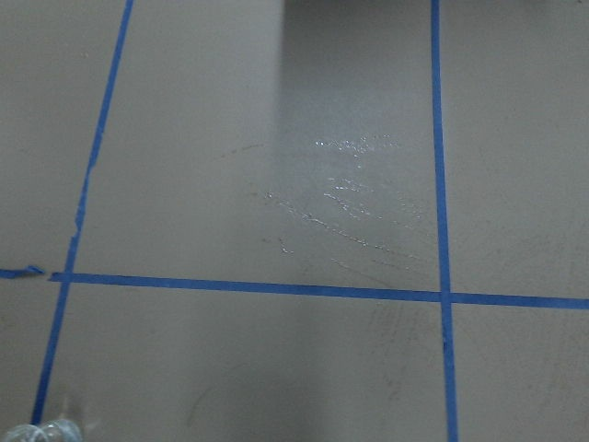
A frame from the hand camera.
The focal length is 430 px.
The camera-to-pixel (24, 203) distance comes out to 0.490m.
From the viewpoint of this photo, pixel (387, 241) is 0.452m away.
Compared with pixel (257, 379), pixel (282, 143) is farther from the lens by 0.076m.
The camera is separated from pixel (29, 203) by 0.490m.
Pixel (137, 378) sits 0.425m from the camera.
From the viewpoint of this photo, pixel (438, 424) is 0.397m away.
